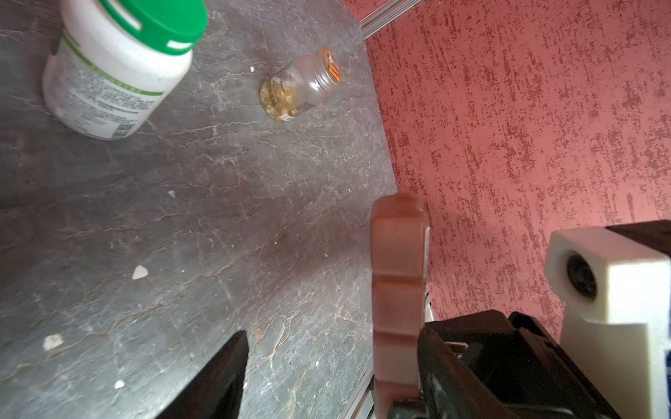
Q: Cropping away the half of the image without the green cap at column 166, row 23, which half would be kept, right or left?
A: left
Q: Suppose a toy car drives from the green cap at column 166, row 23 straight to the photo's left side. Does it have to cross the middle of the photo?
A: no
